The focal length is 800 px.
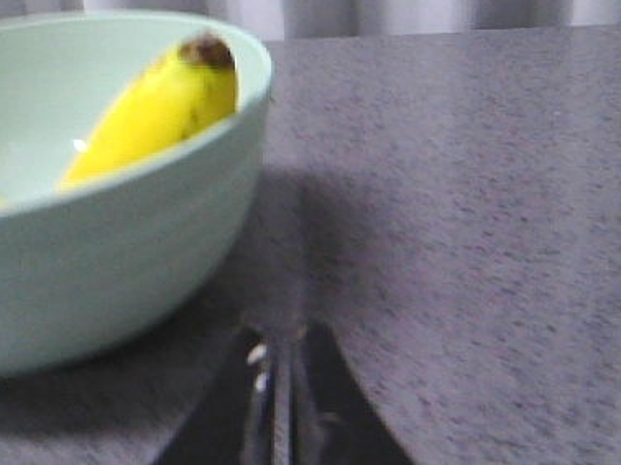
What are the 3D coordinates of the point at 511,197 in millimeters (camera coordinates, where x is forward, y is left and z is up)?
(384, -95, 17)

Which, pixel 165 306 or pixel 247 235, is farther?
pixel 247 235

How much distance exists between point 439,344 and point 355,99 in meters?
0.244

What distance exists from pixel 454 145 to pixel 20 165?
224 millimetres

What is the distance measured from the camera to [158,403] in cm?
27.8

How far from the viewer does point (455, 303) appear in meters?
0.318

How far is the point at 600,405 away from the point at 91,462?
16.2 centimetres

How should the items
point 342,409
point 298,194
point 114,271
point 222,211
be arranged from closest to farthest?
point 342,409 < point 114,271 < point 222,211 < point 298,194

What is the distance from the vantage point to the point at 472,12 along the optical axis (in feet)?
2.018

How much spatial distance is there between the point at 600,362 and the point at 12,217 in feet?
0.650

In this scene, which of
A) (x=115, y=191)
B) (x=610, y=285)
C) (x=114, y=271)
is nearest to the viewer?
(x=115, y=191)

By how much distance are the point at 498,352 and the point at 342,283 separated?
70mm

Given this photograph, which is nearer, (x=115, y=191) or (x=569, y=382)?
(x=115, y=191)

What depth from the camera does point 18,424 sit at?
0.273 meters

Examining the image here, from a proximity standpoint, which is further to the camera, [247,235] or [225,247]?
[247,235]

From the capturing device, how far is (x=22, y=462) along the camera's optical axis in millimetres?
259

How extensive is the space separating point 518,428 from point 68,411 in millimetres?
148

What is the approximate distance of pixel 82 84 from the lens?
37.4 cm

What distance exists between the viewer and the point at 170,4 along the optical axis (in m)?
0.662

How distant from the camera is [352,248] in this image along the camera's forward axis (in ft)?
1.164

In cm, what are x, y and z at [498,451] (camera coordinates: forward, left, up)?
(25.4, -5.6, -6.5)

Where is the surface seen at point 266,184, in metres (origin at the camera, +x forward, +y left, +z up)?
(0.412, 0.022, 0.024)

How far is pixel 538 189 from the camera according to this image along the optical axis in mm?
390
